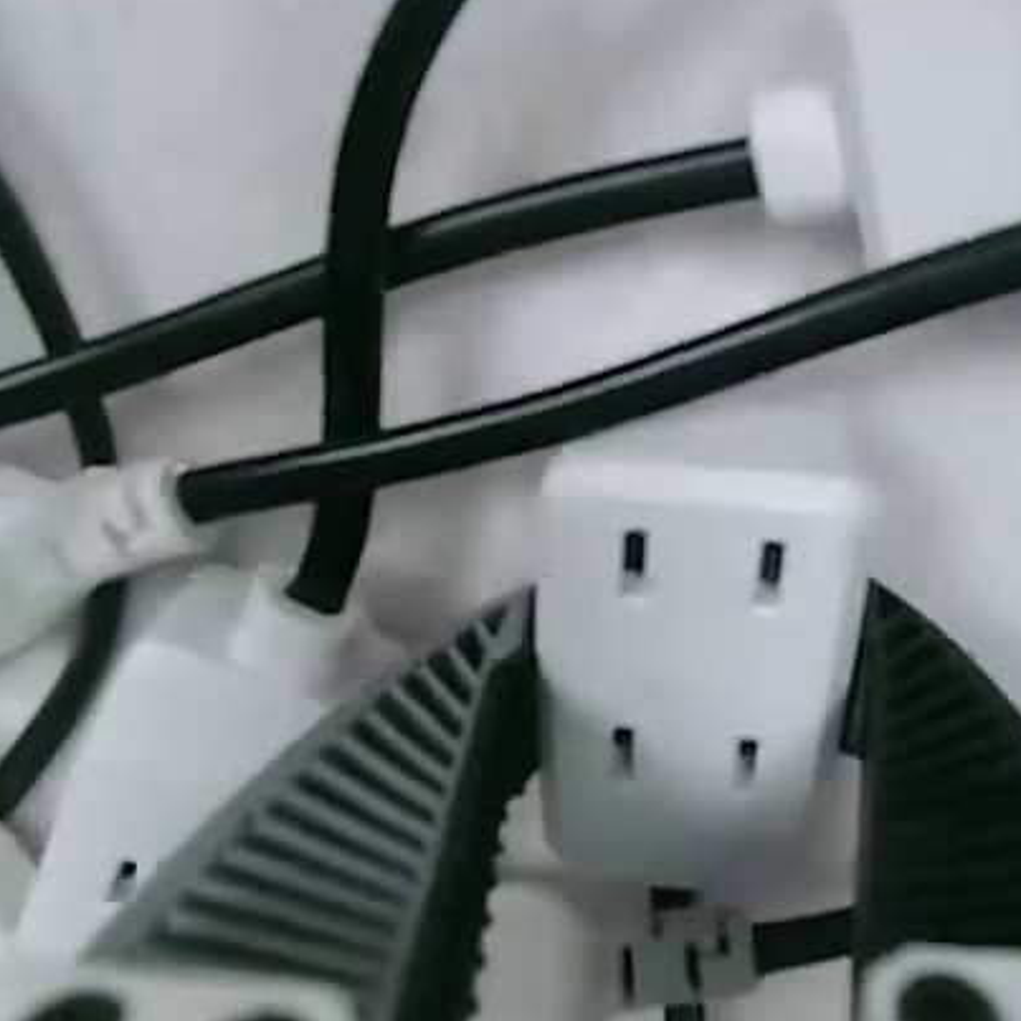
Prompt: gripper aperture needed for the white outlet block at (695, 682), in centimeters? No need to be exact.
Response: 3 centimeters

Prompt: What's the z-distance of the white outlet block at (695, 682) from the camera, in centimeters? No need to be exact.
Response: 10 centimeters

